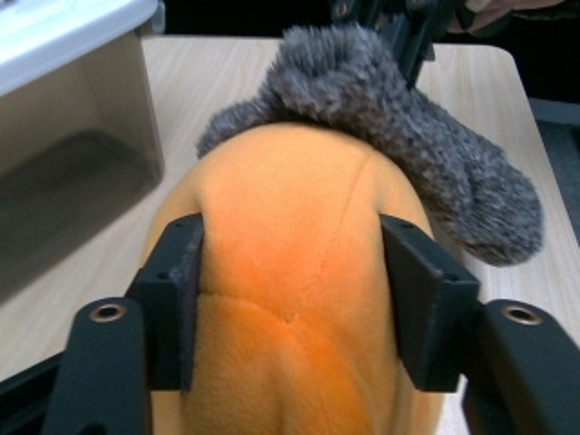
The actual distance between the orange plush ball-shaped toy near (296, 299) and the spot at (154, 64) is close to 41.2 cm.
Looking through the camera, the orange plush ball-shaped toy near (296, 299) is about 8.3 cm away.
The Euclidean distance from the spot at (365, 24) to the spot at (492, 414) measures 16.4 cm.
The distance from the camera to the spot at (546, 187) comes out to 28.6 cm.
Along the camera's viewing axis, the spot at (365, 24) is 18.0 cm out.
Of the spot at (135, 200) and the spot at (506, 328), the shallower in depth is the spot at (506, 328).
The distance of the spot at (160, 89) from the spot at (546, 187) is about 33.9 cm.
